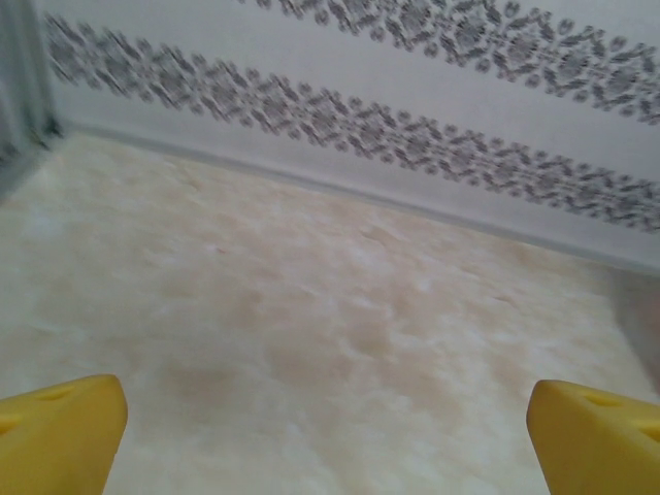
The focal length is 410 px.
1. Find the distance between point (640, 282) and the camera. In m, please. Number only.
0.535
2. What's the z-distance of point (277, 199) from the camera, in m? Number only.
0.468
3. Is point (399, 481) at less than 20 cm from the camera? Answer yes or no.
No.
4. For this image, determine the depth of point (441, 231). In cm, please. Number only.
50.2
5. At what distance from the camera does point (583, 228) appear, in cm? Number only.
56.0
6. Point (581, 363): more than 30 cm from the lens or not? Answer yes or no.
Yes.
